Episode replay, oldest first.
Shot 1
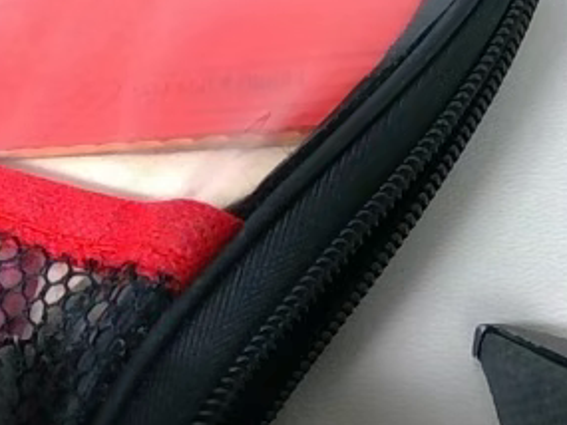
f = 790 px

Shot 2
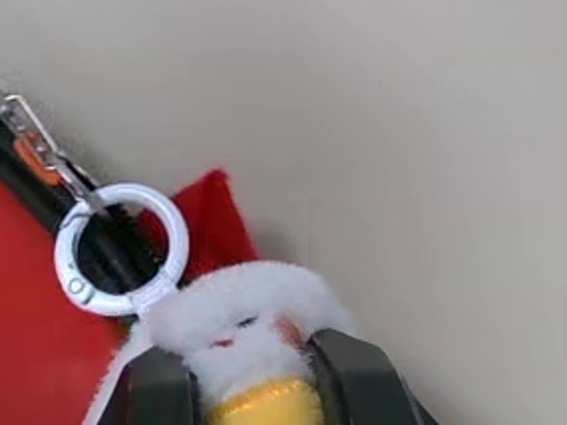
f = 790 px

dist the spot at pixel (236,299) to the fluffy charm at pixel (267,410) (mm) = 21
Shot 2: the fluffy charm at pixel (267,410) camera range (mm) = 77
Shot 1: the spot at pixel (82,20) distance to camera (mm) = 128
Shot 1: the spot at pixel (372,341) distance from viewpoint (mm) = 108
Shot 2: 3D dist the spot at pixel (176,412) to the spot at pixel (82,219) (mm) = 58
